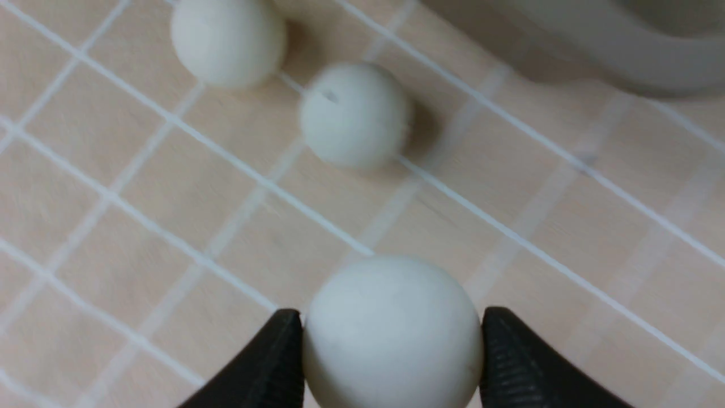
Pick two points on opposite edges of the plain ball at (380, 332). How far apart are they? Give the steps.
Actual span ~ 3.7 cm
Edge pixels: (303, 332), (481, 332)
Span in the image = 481 - 303 = 178 px
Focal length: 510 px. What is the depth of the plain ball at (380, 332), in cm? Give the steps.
Distance from the camera = focal length * actual span / span in the image = 510 * 3.7 / 178 = 10.6 cm
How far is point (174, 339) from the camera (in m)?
0.198
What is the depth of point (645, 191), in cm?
20.5
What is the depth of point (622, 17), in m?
0.112
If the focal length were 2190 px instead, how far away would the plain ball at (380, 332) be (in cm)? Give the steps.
Distance from the camera = focal length * actual span / span in the image = 2190 * 3.7 / 178 = 45.5 cm
